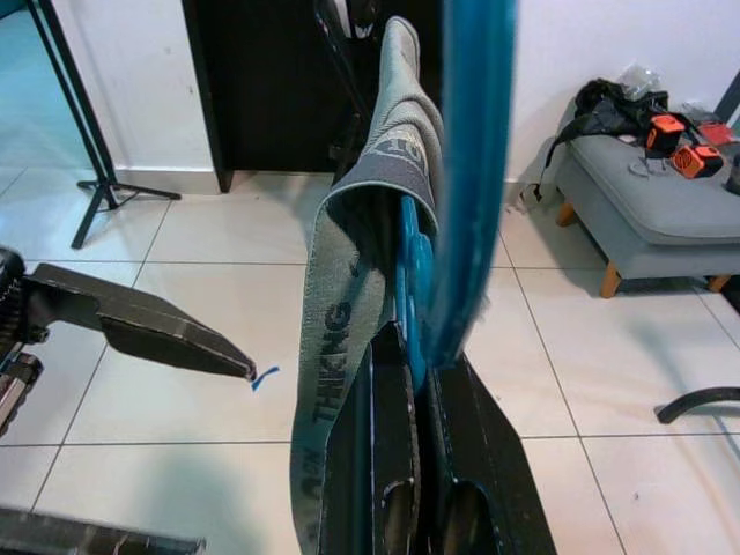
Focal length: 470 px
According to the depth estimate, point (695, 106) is 132.7 centimeters from the camera.
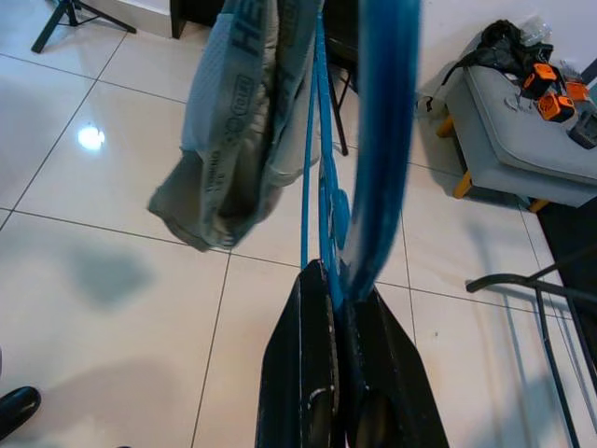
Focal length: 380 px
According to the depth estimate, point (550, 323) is 114.3 centimeters from the camera.
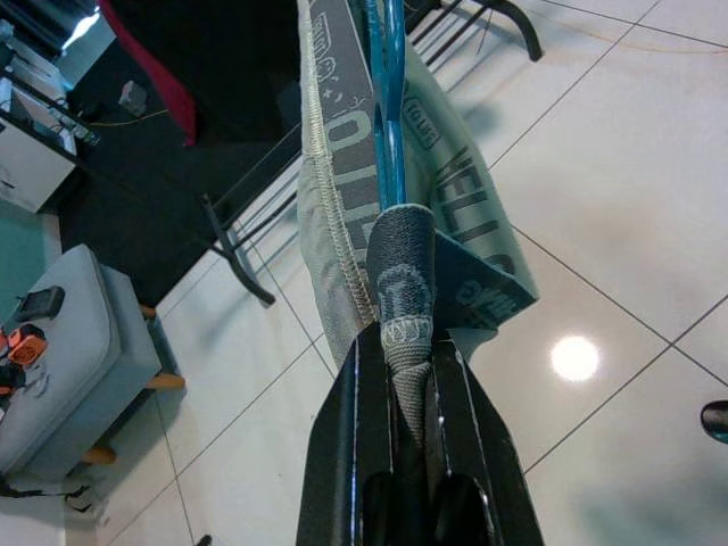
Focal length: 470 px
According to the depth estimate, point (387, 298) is 8.8 centimeters from the camera.
